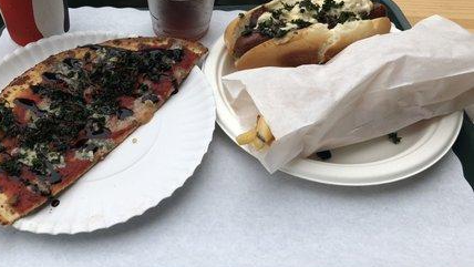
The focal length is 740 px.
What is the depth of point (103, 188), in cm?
55.6
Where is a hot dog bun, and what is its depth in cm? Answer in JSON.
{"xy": [306, 38], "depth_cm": 63.3}
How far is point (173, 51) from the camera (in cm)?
65.2
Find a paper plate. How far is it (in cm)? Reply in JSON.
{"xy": [121, 167], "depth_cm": 57.2}
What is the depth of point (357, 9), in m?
0.667
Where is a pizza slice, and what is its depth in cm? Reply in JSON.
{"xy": [68, 120], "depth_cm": 59.4}
